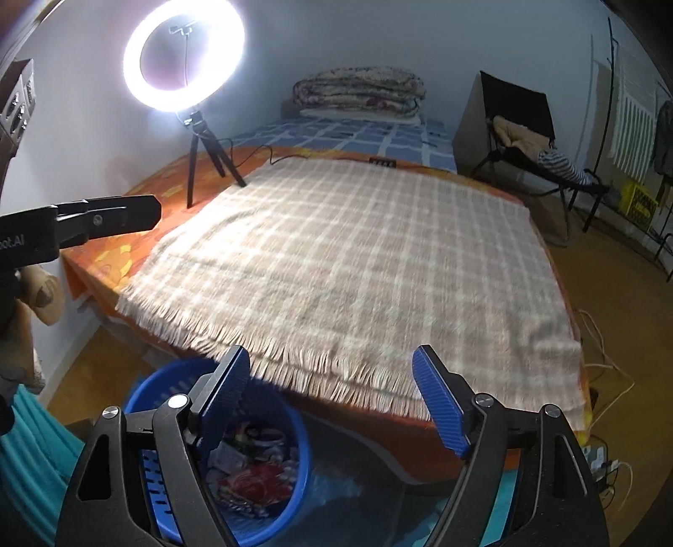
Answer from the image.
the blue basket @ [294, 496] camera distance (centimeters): 18.0
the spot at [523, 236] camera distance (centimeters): 40.2
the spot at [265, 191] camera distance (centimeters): 48.3
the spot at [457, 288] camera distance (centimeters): 30.0
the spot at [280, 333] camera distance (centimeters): 26.1
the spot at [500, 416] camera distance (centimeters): 6.1
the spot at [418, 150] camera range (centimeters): 79.6
